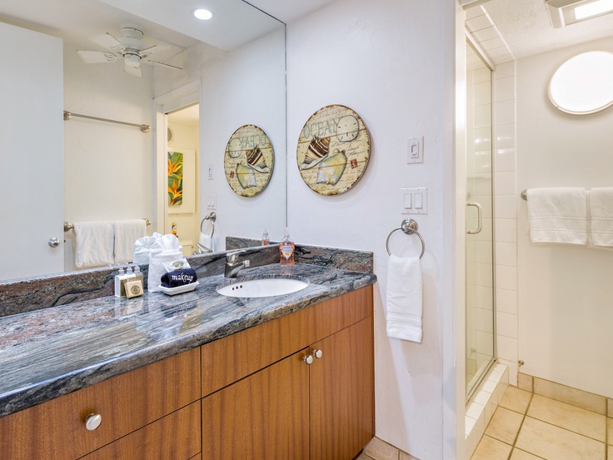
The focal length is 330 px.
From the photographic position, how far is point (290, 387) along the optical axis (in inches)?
44.7

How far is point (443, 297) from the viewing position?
4.51ft

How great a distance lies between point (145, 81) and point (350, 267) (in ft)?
3.92

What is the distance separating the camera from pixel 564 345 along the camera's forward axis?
2.01 meters

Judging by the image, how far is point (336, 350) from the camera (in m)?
1.35

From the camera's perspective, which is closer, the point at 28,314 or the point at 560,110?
the point at 28,314

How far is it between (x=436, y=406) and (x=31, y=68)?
1.92m

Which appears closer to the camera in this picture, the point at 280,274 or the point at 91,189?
the point at 91,189

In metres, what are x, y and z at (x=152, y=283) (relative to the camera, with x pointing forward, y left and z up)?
(1.27, 0.58, -0.20)

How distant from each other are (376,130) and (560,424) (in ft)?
6.25

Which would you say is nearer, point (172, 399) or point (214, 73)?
point (172, 399)

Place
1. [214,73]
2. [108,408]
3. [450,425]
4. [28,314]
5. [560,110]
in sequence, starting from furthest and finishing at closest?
[560,110] → [214,73] → [450,425] → [28,314] → [108,408]

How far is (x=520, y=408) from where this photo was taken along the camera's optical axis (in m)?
1.97

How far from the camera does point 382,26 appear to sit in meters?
1.54

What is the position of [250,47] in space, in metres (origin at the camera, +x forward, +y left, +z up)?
(1.88, 0.31, 1.01)

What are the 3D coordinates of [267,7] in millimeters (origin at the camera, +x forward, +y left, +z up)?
(1800, 204, 1189)

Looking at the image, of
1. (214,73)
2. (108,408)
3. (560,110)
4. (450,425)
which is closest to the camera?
(108,408)

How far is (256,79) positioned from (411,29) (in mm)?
869

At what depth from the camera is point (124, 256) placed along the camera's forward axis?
4.20 feet

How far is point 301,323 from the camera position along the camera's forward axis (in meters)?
1.18

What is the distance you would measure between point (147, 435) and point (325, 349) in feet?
2.26

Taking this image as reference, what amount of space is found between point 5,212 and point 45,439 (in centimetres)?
74

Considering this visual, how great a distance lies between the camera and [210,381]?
890 millimetres
